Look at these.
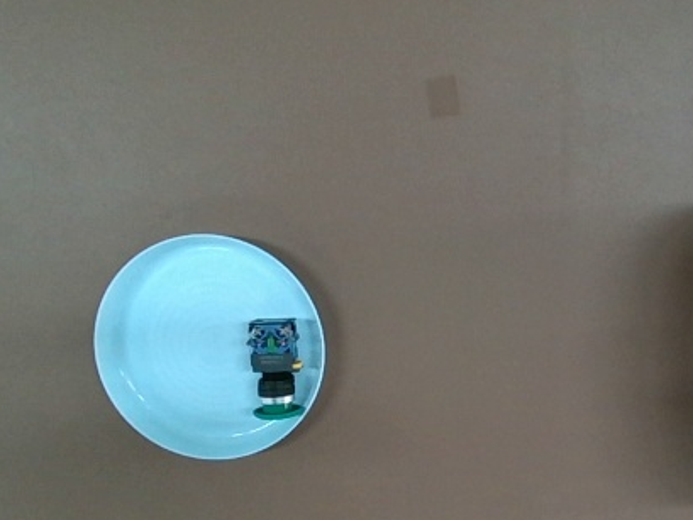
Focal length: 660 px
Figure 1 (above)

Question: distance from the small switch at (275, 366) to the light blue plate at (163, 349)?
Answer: about 0.101 m

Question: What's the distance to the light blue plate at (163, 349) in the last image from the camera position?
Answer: about 0.552 m

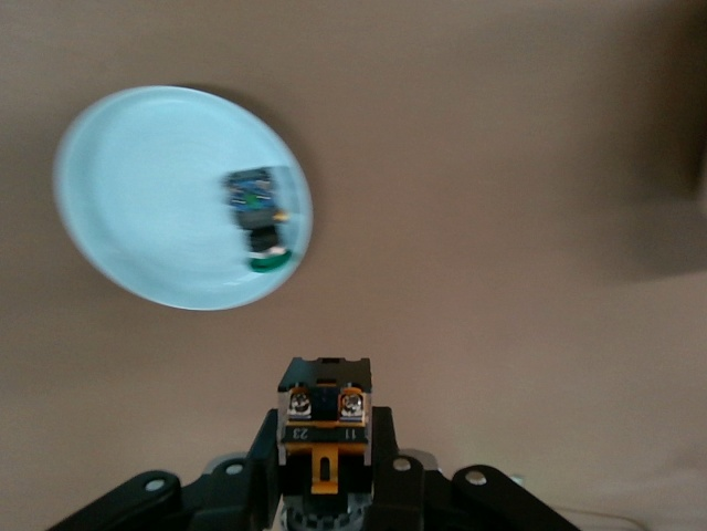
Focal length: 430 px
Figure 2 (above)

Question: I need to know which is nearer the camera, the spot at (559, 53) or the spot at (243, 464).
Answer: the spot at (243, 464)

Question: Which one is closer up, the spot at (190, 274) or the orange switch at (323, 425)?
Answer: the orange switch at (323, 425)

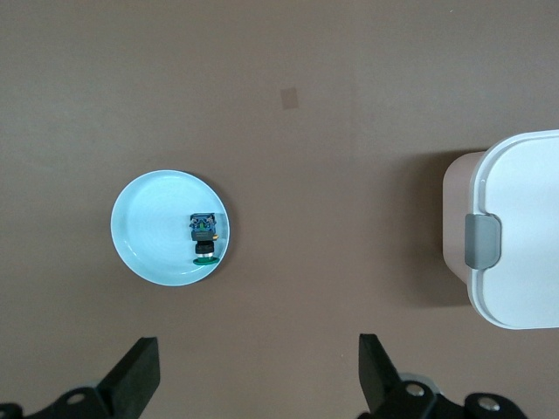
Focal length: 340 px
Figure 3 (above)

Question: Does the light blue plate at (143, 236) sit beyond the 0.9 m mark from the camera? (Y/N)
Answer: N

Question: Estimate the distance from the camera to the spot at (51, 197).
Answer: about 0.530 m

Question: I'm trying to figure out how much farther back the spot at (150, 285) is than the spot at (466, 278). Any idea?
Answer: about 0.152 m

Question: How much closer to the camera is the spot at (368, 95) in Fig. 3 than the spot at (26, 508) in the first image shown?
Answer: 0.083 m

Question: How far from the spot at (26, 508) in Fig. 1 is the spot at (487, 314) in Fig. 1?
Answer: about 0.430 m

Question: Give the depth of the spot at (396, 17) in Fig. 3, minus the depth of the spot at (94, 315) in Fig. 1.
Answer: -0.079 m

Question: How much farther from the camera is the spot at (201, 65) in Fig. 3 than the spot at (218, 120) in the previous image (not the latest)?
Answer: 0.181 m

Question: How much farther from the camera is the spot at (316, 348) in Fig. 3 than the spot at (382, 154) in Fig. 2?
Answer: 0.237 m

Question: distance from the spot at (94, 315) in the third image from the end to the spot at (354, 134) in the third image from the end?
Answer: about 0.259 m

